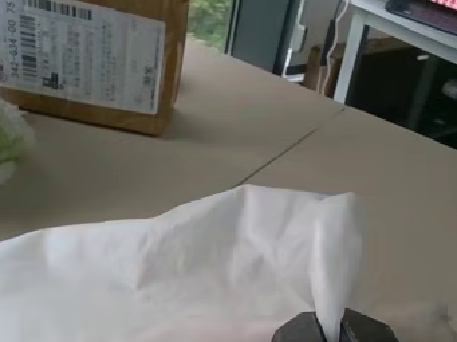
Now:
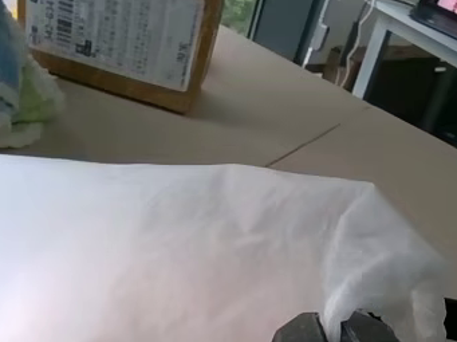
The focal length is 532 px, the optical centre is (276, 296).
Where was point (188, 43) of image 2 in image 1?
[153, 66]
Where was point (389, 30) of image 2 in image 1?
[366, 24]
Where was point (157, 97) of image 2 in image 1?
[129, 122]
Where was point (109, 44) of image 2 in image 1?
[75, 75]
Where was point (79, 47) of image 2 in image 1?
[46, 80]
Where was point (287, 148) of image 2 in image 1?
[263, 160]
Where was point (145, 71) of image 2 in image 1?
[114, 98]
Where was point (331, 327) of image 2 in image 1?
on the gripper
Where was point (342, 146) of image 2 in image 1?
[319, 153]
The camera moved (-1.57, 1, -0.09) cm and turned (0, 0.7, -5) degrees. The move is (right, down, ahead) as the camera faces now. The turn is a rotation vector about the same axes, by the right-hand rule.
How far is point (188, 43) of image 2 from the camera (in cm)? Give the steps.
Same point in image 1: (153, 66)
Lens distortion: small
Corrected for the turn = (153, 66) rotated by (0, -0.7, 5) degrees = (167, 55)
Parallax in x = 167 - 188 = -21 px
Pixels from centre = 167 - 276 = -109 px
Depth = (focal length * move right - pixels from centre * move ahead) / parallax = (532 * (-1.57) - (-109) * (-0.09)) / (-21) = (-835.24 - 9.81) / (-21) = -845.05 / (-21) = 40.2 cm
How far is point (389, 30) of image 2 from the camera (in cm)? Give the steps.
Same point in image 1: (366, 24)
Lens distortion: too large to triangulate
Estimated depth ~ 141.9 cm
